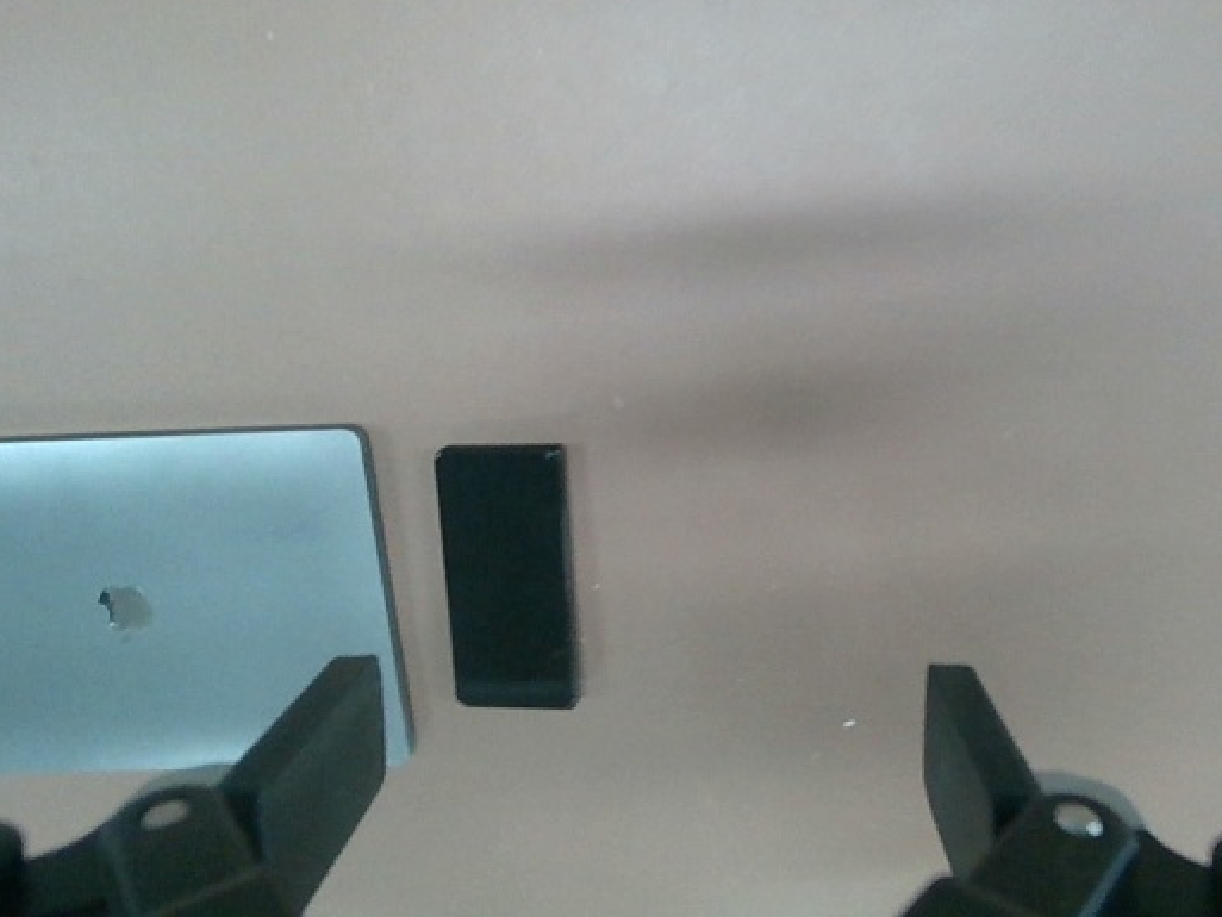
<question>Grasp planning: width of the phone at pixel (506, 575)? Reply in plain English.</question>
<answer>The phone at pixel (506, 575) is approximately 7.4 cm in width.</answer>
